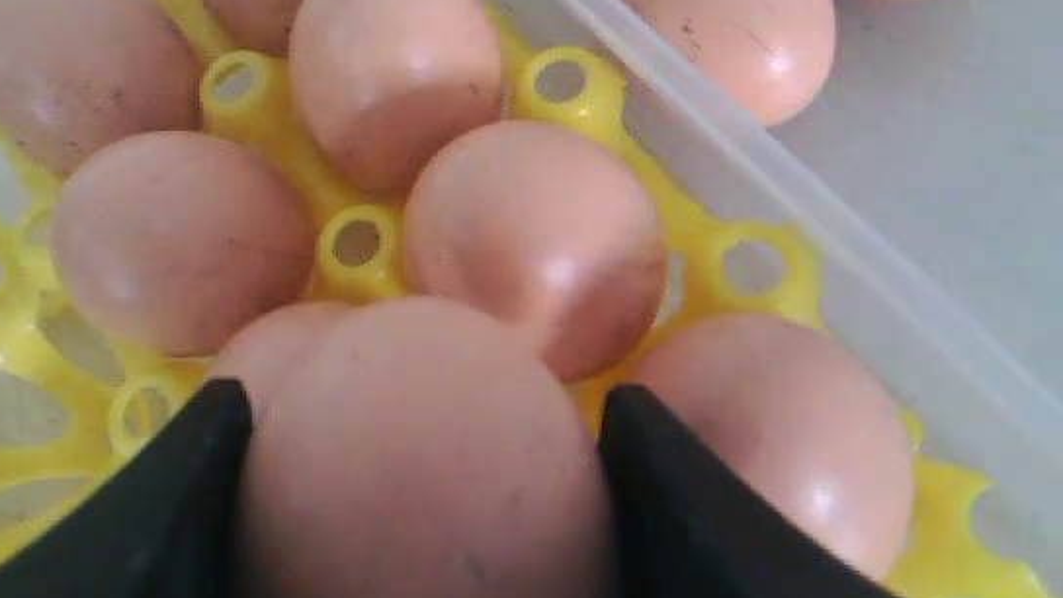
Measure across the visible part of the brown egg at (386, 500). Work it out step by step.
Real span ≈ 3.8 cm
Edge pixels: (239, 500), (606, 500)
Span in the image = 606 - 239 = 367 px
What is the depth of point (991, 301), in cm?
18.5
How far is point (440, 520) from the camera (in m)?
0.088
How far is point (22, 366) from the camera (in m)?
0.216
